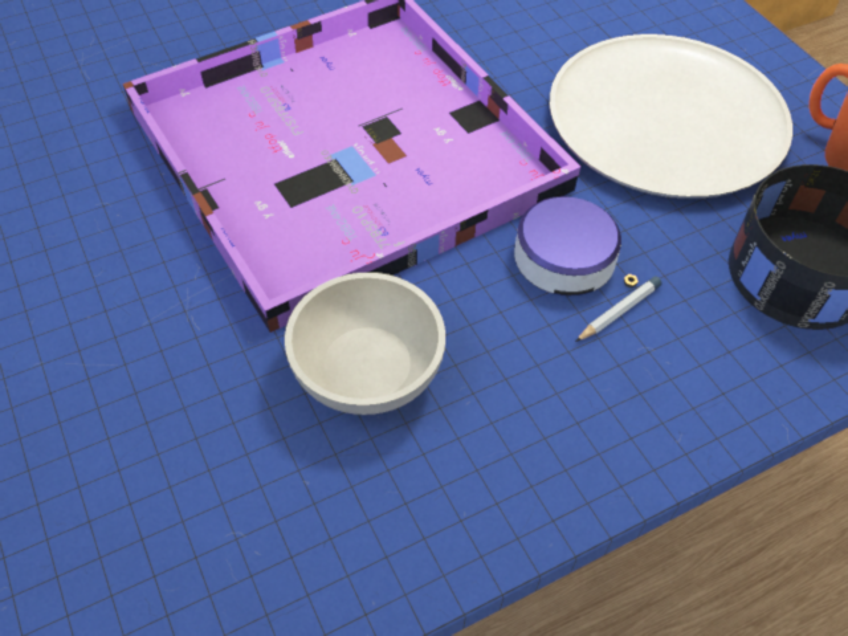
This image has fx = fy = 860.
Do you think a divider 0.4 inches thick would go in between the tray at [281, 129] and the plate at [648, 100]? Yes
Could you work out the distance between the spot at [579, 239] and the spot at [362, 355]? 7.9 inches
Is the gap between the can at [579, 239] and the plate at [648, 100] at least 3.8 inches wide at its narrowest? No
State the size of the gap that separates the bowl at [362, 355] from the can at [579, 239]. 3.8 inches
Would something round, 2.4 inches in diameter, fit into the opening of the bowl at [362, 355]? Yes
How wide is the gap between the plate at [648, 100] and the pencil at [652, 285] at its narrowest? 3.4 inches
